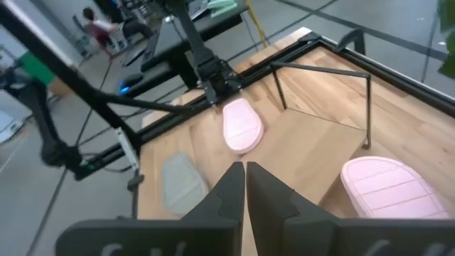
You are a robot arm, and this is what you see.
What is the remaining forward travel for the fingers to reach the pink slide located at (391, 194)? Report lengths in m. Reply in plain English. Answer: About 0.197 meters along the axis.
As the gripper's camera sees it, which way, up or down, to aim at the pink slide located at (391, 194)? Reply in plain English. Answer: The gripper should go down.
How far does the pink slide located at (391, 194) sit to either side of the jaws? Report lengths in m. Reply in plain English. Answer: From here, 0.242 meters right.
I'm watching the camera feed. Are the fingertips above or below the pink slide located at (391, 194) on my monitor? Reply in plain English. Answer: The fingertips appear above the pink slide located at (391, 194) in the 2D image.
